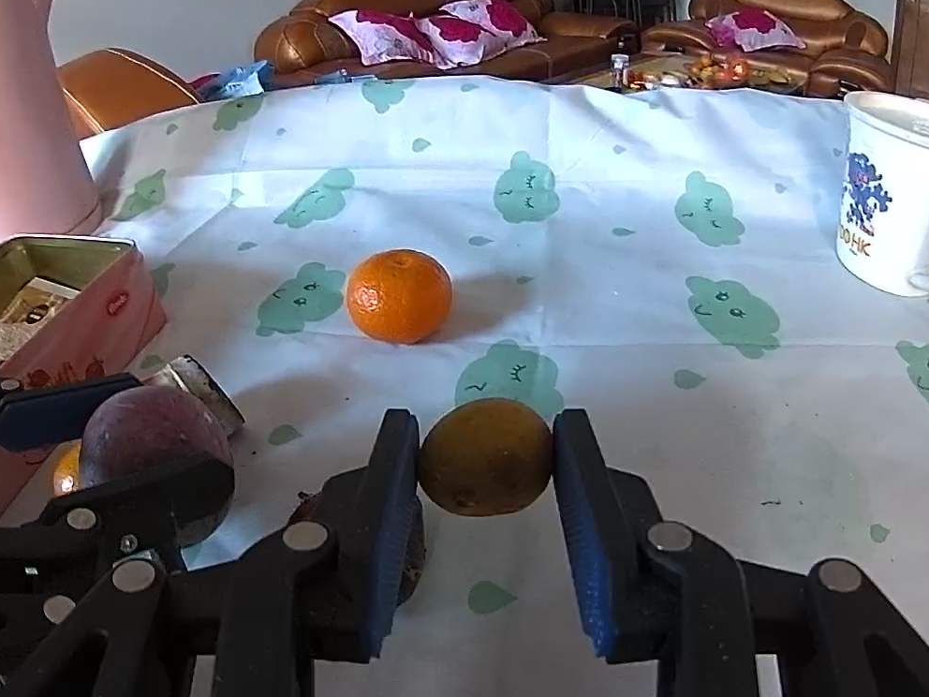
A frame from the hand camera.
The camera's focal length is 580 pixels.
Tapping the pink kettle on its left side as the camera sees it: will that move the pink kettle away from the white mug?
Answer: no
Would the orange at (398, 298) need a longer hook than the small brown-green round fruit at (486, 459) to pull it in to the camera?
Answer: yes
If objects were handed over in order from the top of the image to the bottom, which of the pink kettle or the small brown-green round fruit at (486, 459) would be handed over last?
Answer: the small brown-green round fruit
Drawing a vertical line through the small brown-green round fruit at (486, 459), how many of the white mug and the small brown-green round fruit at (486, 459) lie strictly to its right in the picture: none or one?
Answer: one
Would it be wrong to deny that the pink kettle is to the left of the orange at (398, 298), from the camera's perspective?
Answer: yes
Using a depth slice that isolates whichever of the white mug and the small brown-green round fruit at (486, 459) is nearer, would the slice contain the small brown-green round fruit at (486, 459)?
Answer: yes
